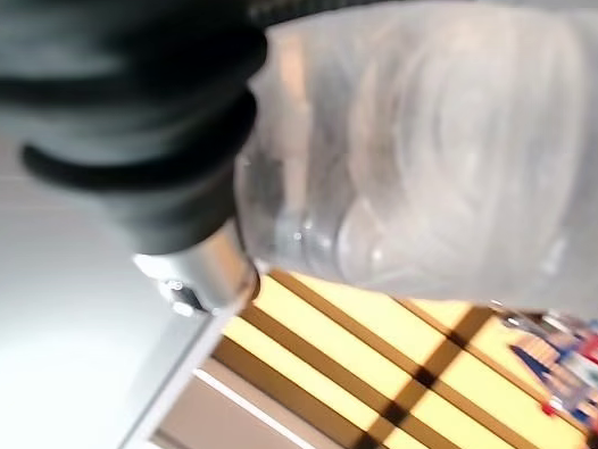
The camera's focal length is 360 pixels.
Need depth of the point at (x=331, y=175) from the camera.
100 mm
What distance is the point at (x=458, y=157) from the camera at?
87 mm
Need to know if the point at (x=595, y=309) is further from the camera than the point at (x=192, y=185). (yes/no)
Yes
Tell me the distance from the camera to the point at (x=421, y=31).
92 mm
